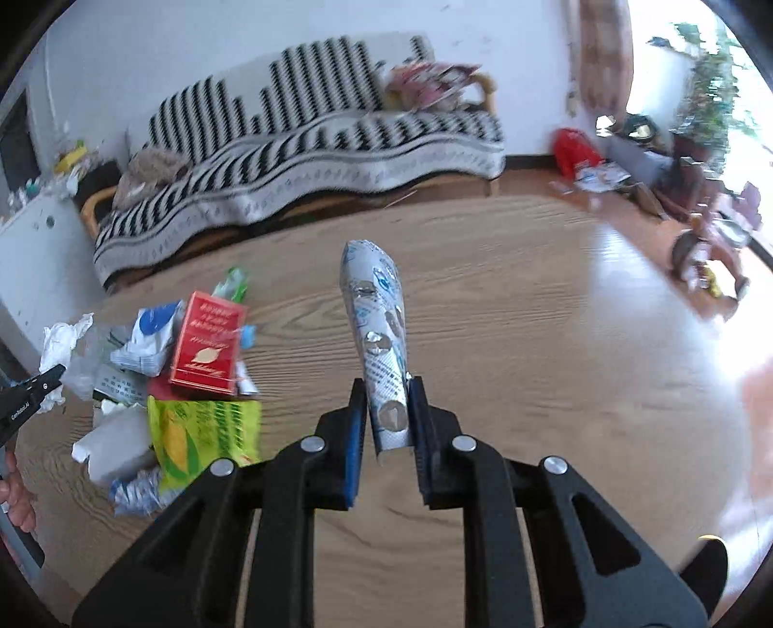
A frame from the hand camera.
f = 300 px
I need the width of the silver foil wrapper.
Answer:
1.9 cm.
What distance separates the yellow-green corn packet from the camera?
Answer:
15.6 cm.
Between the red box and the silver foil wrapper, what's closest to the camera?
Answer:
The silver foil wrapper.
